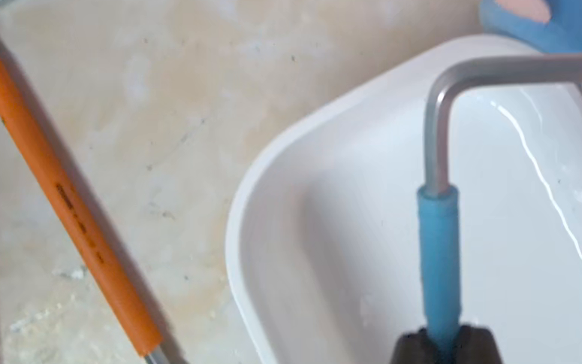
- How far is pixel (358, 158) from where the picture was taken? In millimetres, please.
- 275mm.
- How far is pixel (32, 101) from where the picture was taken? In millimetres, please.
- 314mm.
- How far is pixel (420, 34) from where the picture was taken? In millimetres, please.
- 277mm.
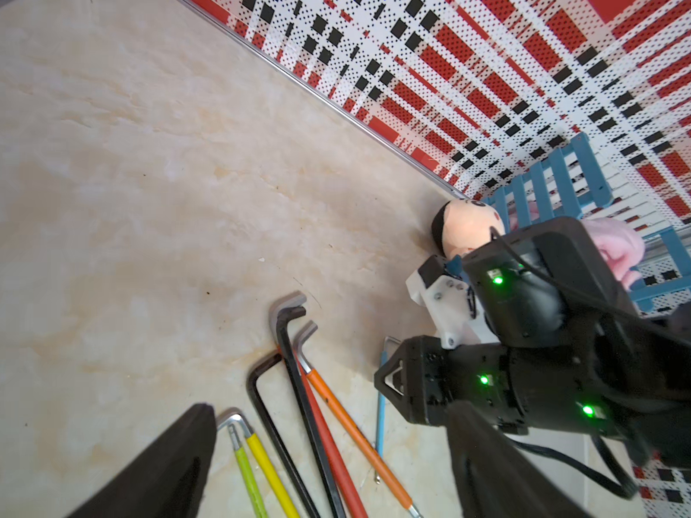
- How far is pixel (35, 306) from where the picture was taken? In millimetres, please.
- 201mm.
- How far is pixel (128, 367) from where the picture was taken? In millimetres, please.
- 220mm.
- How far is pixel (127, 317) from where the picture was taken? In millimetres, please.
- 232mm.
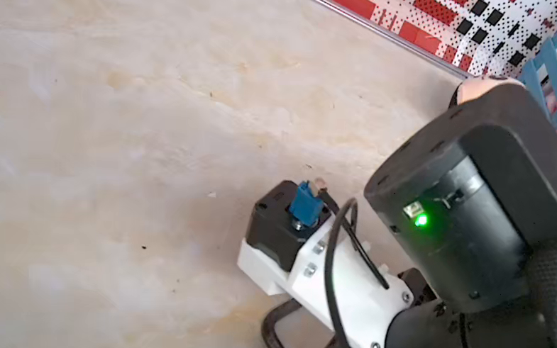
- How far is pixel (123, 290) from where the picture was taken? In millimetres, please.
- 323mm.
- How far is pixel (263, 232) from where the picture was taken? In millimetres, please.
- 245mm.
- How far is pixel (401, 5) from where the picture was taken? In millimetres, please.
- 691mm.
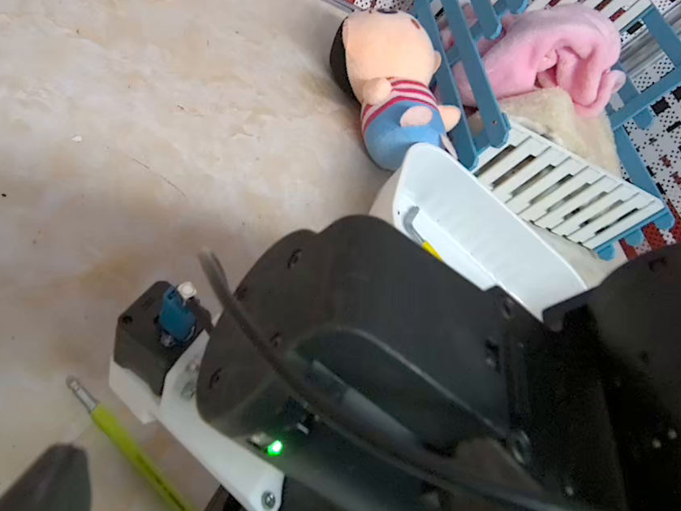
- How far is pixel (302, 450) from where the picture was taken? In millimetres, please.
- 148mm.
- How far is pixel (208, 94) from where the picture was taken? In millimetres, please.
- 465mm.
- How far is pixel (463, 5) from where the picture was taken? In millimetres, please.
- 687mm.
